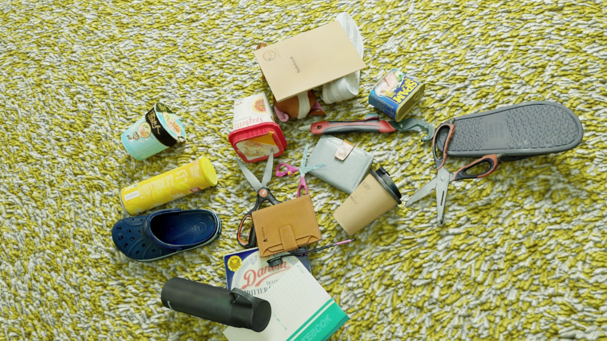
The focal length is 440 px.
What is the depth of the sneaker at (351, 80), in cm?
101.5
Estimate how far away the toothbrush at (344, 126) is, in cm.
100.0
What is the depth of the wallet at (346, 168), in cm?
96.1
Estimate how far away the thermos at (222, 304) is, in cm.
86.3
